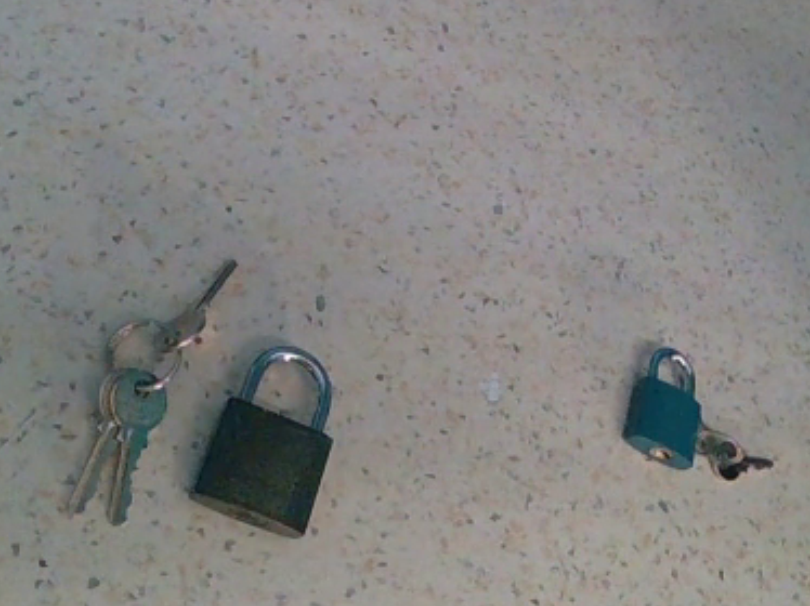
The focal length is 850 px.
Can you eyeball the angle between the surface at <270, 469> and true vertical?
88°.
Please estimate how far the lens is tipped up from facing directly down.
35°.
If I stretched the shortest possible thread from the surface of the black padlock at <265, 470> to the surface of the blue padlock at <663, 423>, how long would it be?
4.4 inches.
